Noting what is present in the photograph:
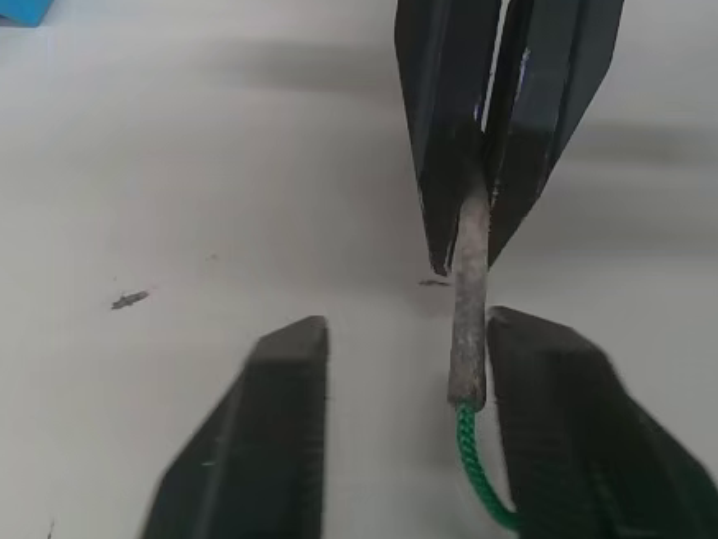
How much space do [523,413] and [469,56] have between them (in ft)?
0.178

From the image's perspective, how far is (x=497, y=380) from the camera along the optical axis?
0.291 feet

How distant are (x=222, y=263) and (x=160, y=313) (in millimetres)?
16

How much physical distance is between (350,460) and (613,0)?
0.280ft

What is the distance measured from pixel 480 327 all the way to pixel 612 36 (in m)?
0.050

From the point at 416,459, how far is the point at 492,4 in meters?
0.075

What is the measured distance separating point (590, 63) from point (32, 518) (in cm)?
11.8

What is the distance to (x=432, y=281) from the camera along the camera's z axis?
0.129 meters

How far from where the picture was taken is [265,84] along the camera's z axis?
0.169 meters

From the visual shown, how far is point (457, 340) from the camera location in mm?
90

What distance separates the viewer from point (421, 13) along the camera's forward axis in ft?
0.328

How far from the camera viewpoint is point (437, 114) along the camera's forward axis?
0.330 ft

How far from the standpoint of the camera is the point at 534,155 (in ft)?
0.332

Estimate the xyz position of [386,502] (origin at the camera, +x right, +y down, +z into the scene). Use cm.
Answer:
(0.5, 3.9, 10.7)

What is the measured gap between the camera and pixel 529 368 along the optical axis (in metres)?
0.079

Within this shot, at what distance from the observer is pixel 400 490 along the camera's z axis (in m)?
0.108

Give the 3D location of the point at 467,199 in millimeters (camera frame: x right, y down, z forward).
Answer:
(17, -11, 105)

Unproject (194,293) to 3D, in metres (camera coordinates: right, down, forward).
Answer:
(-0.034, 0.005, 0.132)
